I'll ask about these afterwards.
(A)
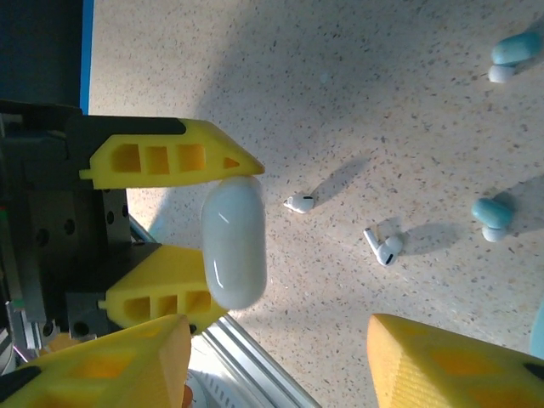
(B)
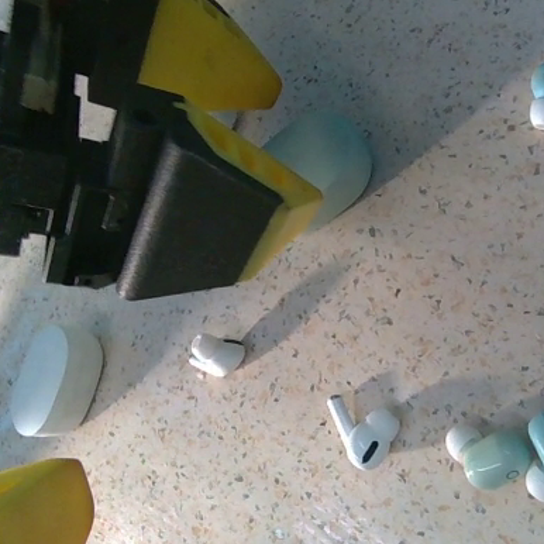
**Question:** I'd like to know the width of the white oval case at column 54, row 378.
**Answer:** 1.8 inches

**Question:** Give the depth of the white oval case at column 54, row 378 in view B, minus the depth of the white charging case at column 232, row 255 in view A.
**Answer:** 6.8 inches

